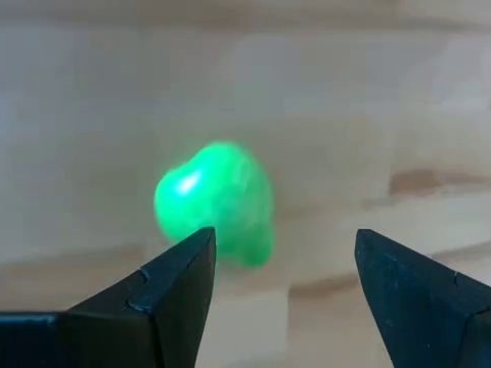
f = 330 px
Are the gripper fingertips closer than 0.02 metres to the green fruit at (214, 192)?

no

